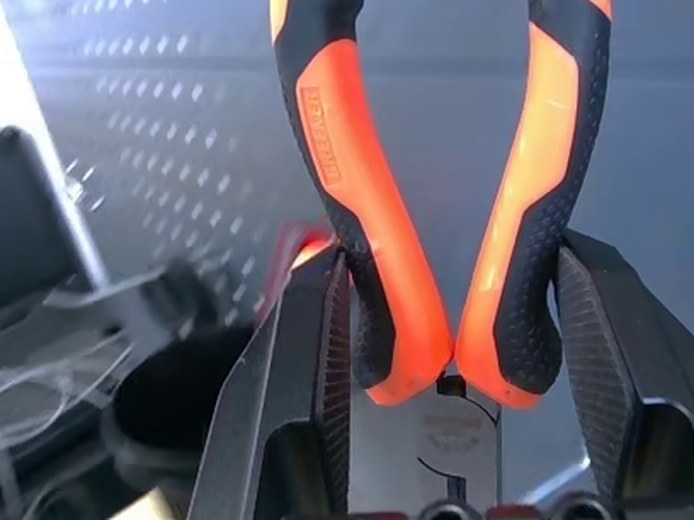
Which of the two, the point at (259, 512) or the pliers near (533, 135), is further from the camera? Return JSON. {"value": "pliers near (533, 135)"}
Which of the two, the point at (208, 498) or the point at (582, 45), is further from the camera? Return JSON. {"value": "point at (582, 45)"}
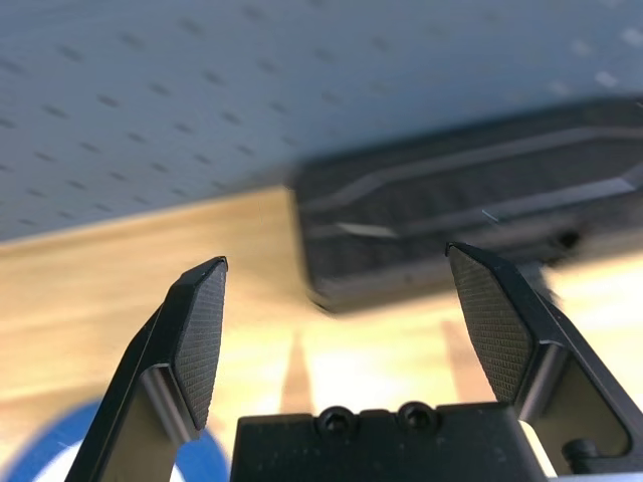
Which of the two, the point at (499, 292) or the point at (609, 456), is further from the camera? Return JSON. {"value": "point at (499, 292)"}
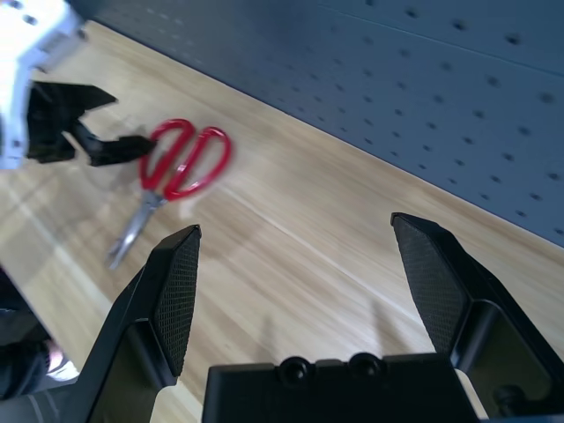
Which of the two, the point at (104, 150) or the point at (506, 343), is further from the camera? Return JSON. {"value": "point at (104, 150)"}
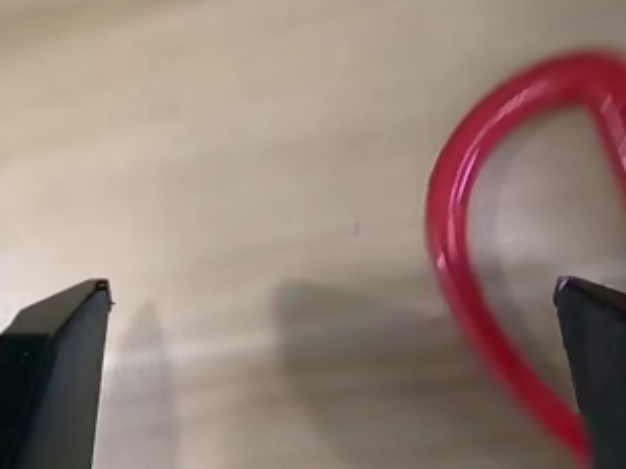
Which of the two, the point at (604, 169) or the point at (35, 435), is further from the camera? Return JSON. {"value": "point at (604, 169)"}
